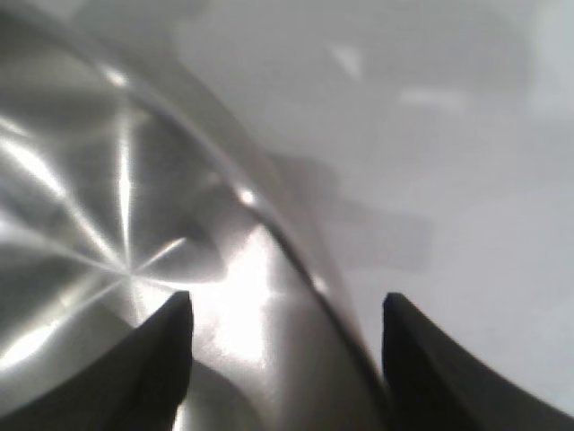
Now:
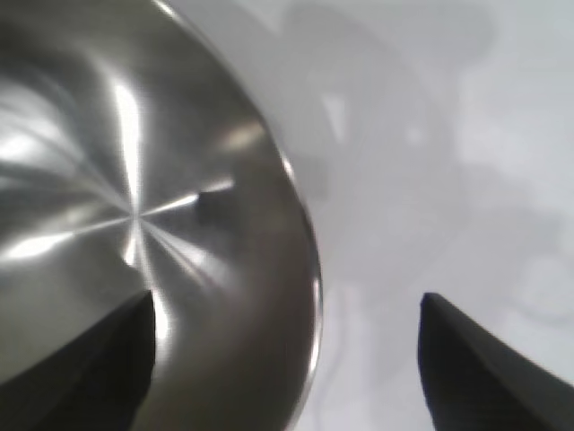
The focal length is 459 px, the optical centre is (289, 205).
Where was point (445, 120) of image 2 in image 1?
[269, 112]
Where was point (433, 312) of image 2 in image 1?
on the gripper
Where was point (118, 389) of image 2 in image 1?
on the gripper
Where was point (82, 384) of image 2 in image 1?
on the gripper
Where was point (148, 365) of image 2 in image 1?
on the gripper
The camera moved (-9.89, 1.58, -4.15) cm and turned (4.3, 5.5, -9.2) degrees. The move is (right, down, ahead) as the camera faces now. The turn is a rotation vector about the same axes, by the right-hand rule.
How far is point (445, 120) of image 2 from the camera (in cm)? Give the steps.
Same point in image 1: (269, 112)
Lens distortion: small
Corrected for the turn = (269, 112) rotated by (-4.3, -5.5, 9.2) degrees = (238, 141)
Disparity in x = 238 − 445 = -207 px
Pixels from centre = 238 − 289 = -51 px
Depth = (focal length × move right − pixels from centre × move ahead) ÷ disparity = (459 × (-9.89) − (-51) × (-4.15)) ÷ (-207) = (-4539.51 − 211.65) ÷ (-207) = -4751.16 ÷ (-207) = 23.0 cm
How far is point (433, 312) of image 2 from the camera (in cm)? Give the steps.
Same point in image 1: it moves with the camera, so can't triangulate
Depth ≈ 11.0 cm
